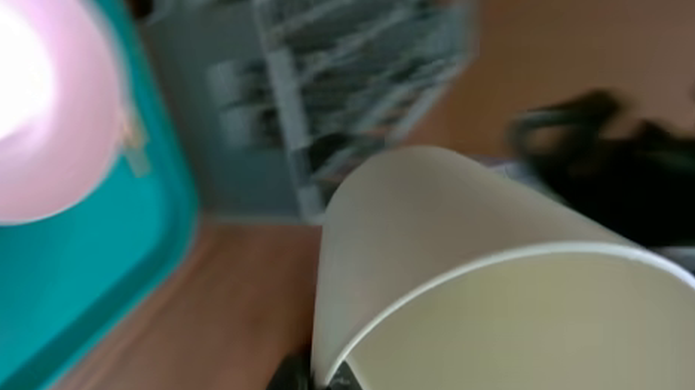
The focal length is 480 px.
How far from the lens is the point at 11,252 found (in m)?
0.250

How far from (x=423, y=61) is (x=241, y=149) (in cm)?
41.9

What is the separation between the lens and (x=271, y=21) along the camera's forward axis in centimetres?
29.1

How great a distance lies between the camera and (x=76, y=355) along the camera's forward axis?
10.73 inches

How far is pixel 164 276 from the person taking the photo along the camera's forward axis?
1.087 ft

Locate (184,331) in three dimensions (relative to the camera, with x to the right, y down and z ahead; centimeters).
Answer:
(-13.2, 11.1, 37.8)

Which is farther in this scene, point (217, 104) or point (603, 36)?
point (603, 36)

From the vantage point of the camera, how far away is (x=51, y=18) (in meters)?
0.227

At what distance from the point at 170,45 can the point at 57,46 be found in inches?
3.65

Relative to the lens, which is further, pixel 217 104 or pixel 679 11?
pixel 679 11

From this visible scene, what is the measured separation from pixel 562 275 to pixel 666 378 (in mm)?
31

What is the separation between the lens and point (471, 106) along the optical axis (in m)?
0.904

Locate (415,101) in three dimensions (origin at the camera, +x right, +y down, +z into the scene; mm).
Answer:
(77, -108, 572)

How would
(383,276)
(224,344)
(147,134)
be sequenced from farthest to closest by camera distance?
(224,344)
(147,134)
(383,276)

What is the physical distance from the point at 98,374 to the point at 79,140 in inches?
6.40

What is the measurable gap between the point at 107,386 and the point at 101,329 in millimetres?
57

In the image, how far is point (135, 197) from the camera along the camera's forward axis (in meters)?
0.323

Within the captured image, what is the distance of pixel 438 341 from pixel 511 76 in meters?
0.796

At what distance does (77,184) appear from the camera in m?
0.241

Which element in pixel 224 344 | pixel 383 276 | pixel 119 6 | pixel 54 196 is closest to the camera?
pixel 383 276

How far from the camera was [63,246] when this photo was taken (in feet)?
0.911

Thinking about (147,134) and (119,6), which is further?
(147,134)

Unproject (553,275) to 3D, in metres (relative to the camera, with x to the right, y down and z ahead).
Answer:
(0.053, 0.021, 0.127)
